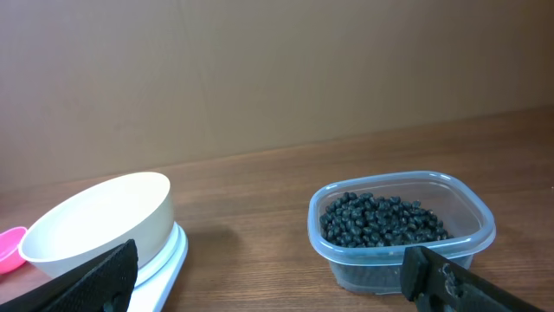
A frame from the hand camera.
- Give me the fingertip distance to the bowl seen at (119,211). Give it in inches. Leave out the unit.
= 15.1
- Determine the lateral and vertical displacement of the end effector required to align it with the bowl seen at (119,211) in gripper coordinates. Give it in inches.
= 8.9 left / 6.7 down
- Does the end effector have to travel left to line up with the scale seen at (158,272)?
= Yes.
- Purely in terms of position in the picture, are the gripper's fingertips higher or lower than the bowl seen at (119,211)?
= Lower.
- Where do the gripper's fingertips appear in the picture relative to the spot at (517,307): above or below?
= Above.
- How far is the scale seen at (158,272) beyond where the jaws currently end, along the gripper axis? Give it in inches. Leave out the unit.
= 6.5
